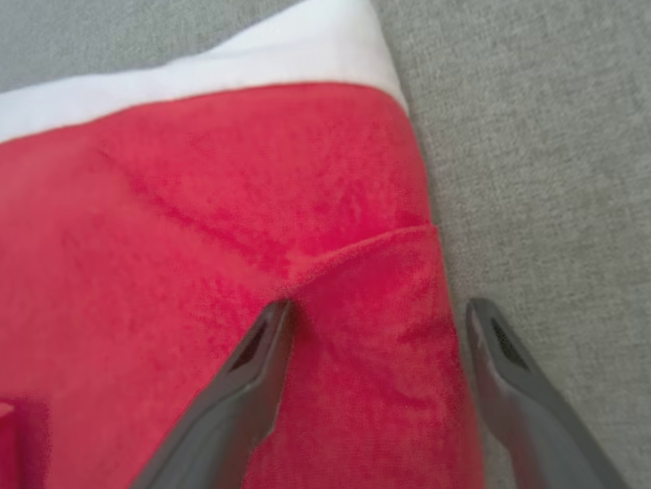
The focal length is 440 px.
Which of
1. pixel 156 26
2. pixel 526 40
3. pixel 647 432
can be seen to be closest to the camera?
pixel 647 432

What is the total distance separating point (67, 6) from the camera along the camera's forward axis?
21.0cm

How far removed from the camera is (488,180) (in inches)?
3.67

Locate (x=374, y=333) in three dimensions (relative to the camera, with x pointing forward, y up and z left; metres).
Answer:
(0.093, -0.019, -0.011)

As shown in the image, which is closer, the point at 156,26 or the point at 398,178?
the point at 398,178

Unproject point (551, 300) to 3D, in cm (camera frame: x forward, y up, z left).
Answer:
(8.4, -1.1, -4.6)

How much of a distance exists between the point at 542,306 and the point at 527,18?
0.065 meters

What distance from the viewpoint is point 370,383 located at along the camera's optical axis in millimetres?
95

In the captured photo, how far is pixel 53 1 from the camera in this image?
221 mm

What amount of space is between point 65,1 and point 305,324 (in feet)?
0.660

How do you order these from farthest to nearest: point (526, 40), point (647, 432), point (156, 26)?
point (156, 26), point (526, 40), point (647, 432)

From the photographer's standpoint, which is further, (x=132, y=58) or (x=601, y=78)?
(x=132, y=58)

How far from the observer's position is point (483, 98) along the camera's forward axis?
97 millimetres

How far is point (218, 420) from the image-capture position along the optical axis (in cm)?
7.4

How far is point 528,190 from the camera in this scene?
0.088 metres

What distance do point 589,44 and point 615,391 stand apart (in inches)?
2.84

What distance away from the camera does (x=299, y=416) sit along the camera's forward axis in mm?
101

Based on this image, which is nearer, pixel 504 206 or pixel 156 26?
pixel 504 206

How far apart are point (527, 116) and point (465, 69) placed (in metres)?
0.019

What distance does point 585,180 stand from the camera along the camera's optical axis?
8.3 centimetres

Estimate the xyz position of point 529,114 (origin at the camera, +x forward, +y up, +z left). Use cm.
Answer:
(9.0, 2.8, -4.4)

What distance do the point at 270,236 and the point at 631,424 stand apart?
0.287 feet
